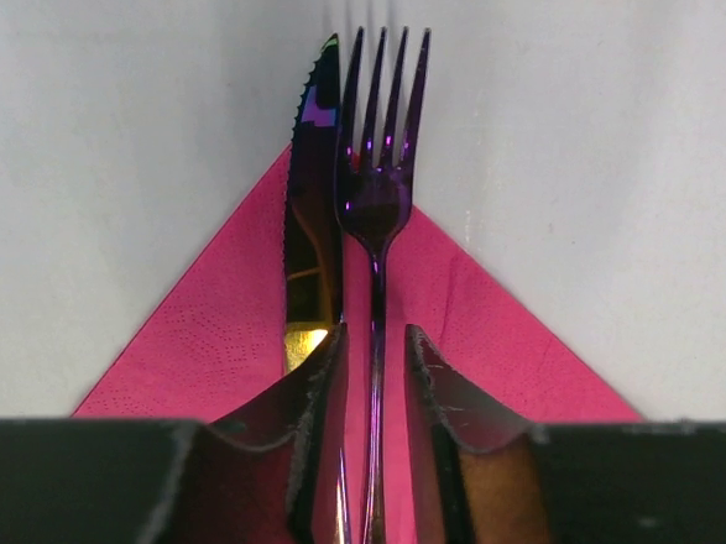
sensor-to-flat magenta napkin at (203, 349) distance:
16.3 cm
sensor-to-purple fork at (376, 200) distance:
14.3 cm
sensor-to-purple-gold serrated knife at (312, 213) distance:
14.5 cm
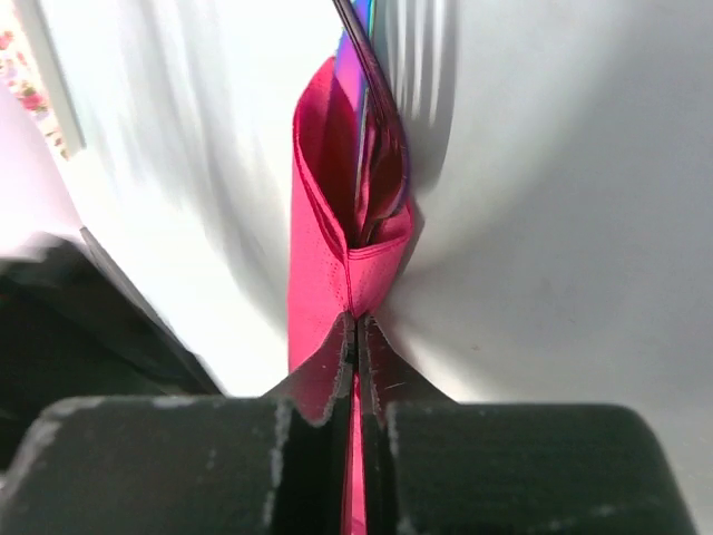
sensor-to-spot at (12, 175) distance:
59.7 cm
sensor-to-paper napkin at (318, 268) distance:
14.7 cm
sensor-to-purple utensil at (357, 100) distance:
11.3 cm
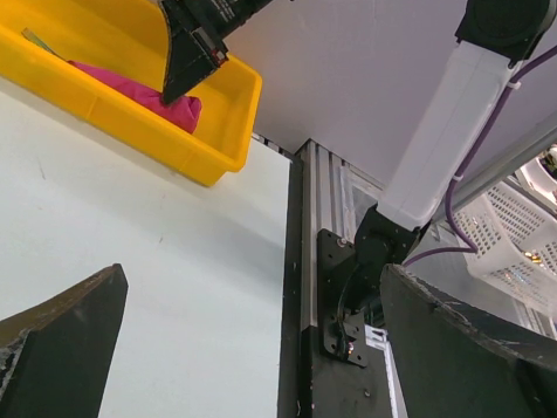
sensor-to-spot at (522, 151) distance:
79.9 cm
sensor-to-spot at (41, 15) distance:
60.4 cm
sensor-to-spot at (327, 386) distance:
50.3 cm
